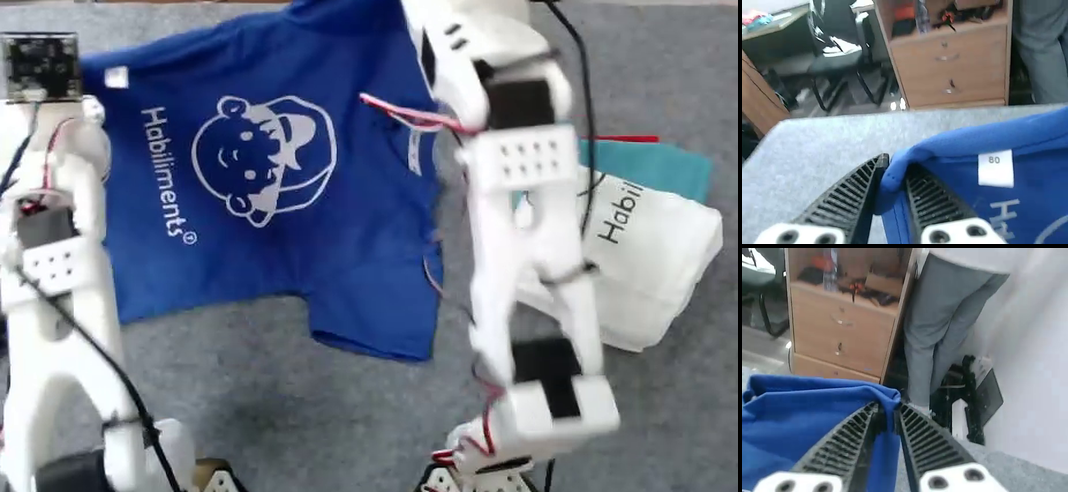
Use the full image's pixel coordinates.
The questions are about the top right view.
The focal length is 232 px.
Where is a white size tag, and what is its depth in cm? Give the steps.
Location: (995, 168)
Endpoints: (978, 168), (1013, 168)
Span in pixels = 1013 - 978 = 35 px
Actual span ≈ 1.6 cm
Distance from the camera = focal length × actual span / span in pixels = 232 × 1.6 / 35 = 10.6 cm
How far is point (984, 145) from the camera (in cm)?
11.4
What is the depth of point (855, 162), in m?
0.385
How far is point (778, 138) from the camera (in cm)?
48.7
